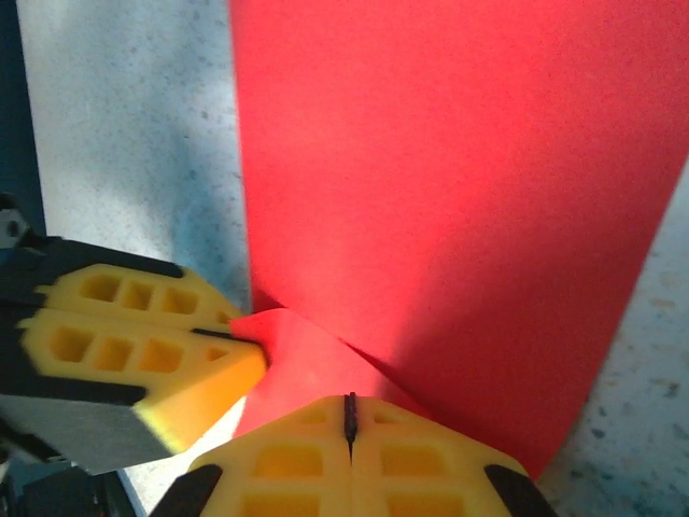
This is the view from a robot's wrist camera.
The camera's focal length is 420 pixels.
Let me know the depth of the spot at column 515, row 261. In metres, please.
0.072 metres

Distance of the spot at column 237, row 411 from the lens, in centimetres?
16.9 centimetres

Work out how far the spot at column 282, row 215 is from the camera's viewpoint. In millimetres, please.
125 millimetres

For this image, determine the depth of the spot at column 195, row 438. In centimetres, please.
12.7 centimetres

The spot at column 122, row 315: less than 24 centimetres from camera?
Yes

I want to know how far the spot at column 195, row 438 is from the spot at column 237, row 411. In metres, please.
0.043 metres

